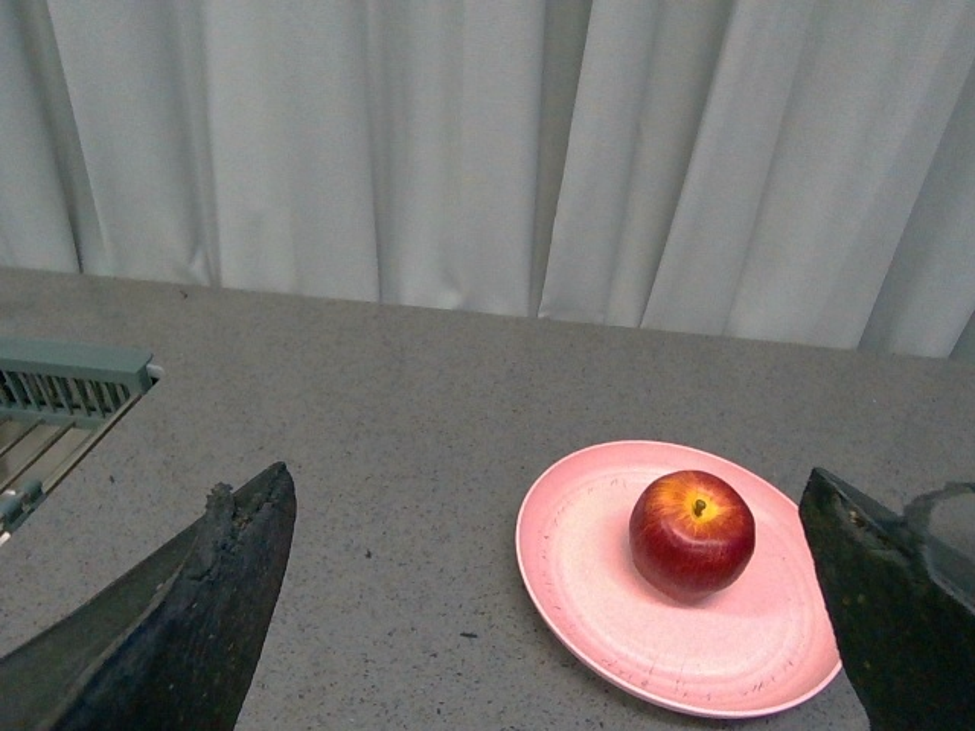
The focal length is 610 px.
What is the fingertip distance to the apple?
31.6 cm
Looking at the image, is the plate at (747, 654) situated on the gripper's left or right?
right
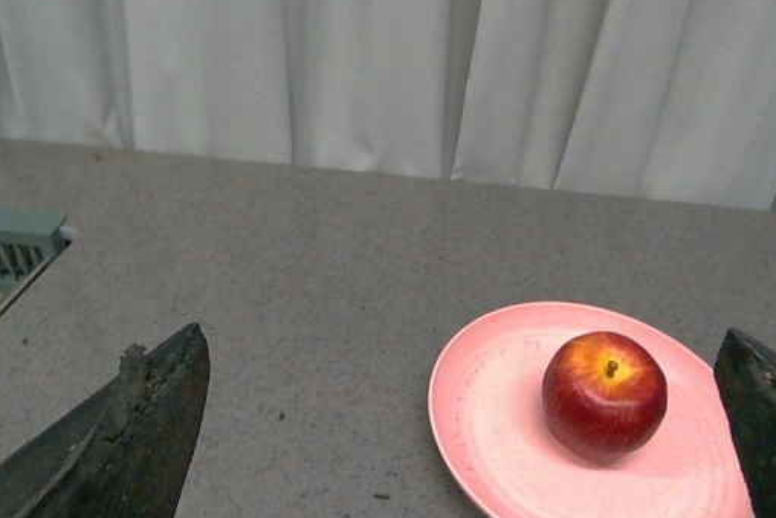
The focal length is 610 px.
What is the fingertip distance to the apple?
31.7 cm
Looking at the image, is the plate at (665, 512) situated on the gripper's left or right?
right
